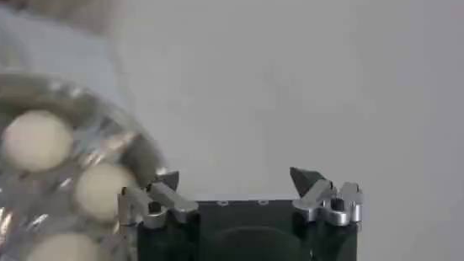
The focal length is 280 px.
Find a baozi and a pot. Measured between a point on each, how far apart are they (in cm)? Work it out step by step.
Baozi: pixel (35, 140), depth ≈ 32.1 cm
Pot: pixel (132, 141), depth ≈ 39.5 cm
Offset in the image plane ≈ 9.2 cm
Depth offset = 39.5 − 32.1 = 7.4 cm
Distance = √(offset in the image plane² + depth offset²) = √(9.2² + 7.4²) = 11.8 cm
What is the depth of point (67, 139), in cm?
35.0
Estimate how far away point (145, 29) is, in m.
0.725
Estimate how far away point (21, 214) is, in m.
0.296
